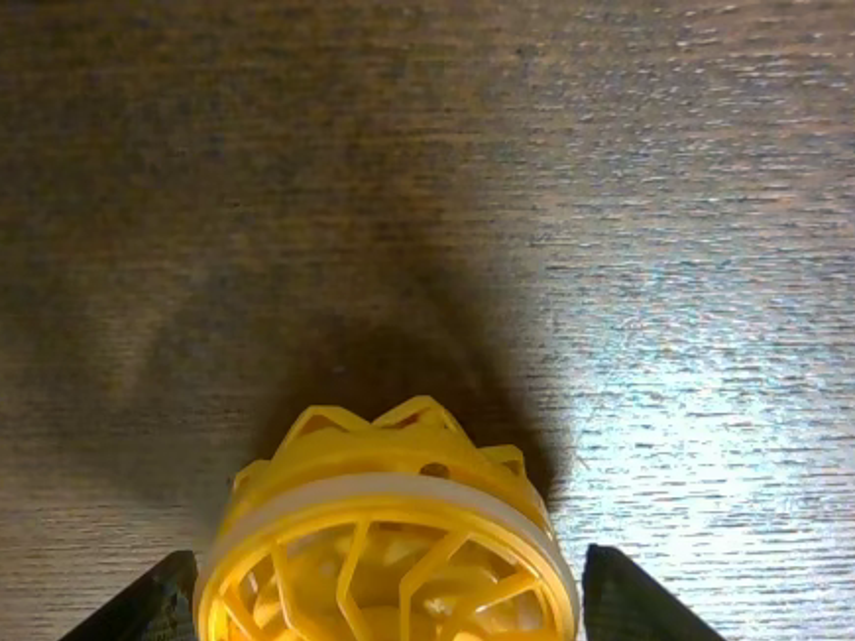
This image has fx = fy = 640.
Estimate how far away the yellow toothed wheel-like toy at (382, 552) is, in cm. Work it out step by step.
Actual size ≈ 4.4 cm
Endpoints: (211, 552), (559, 552)
Size in the image = 559 − 211 = 348 px
Distance = focal length × actual size ÷ size in the image = 640 × 4.4 ÷ 348 = 8.1 cm
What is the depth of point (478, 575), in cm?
8.1
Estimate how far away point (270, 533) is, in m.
0.077
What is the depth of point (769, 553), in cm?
10.9
